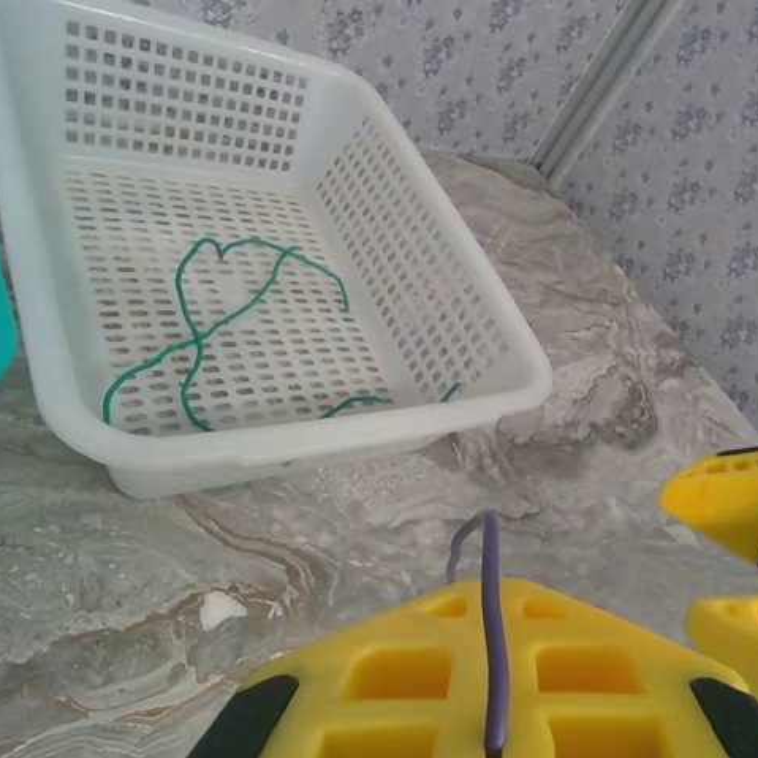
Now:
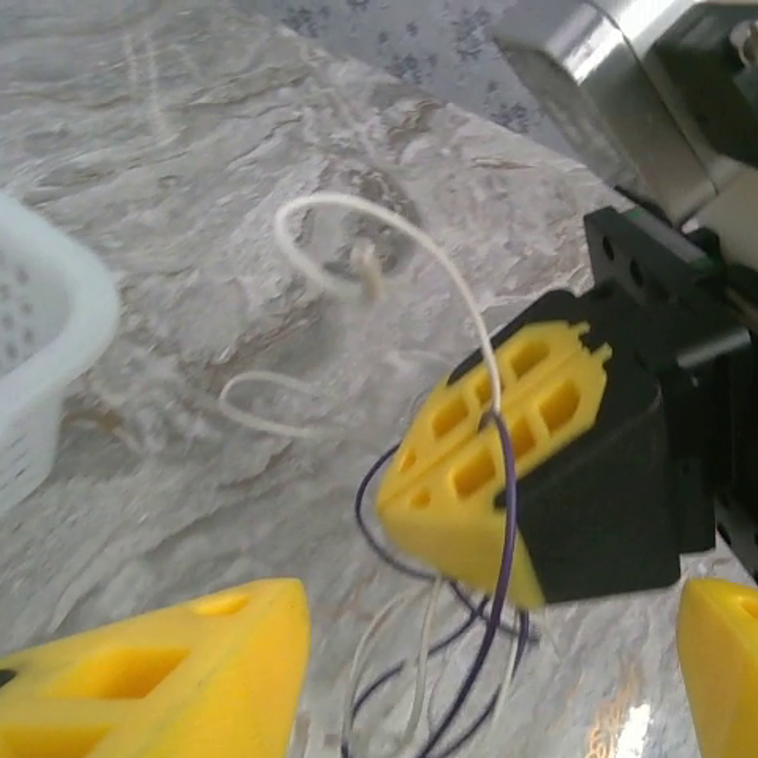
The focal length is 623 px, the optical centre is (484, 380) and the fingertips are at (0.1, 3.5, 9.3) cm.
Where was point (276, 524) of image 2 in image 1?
[514, 551]
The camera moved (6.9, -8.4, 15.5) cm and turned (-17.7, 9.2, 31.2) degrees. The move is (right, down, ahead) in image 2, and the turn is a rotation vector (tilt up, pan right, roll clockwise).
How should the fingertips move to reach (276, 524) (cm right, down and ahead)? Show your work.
Match in image 1: (514, 551)
Lens distortion: small
Without the rotation = (514, 551) rotated by (17.7, -9.2, -31.2) degrees = (449, 351)
Shift in x = 449 − 276 = 173 px
Pixels from centre = 449 − 484 = -35 px
Depth = (focal length × move right − pixels from centre × move ahead) ÷ shift = (623 × 6.9 − (-35) × 15.5) ÷ 173 = (4298.7 − (-542.5)) ÷ 173 = 4841.2 ÷ 173 = 28.0 cm
Right of the camera = (x − centre x) × depth ÷ focal length = (276 − 484) × 28.0 ÷ 623 = -9.3 cm
Down from the camera = (y − centre y) × depth ÷ focal length = (524 − 380) × 28.0 ÷ 623 = 6.5 cm
Offset = (right, down, depth) − fingertips = (-9.3, 6.5, 28.0) − (0.1, 3.5, 9.3) = (-9.4, 3.0, 18.7) cm
Is that point where the fingertips would close? no
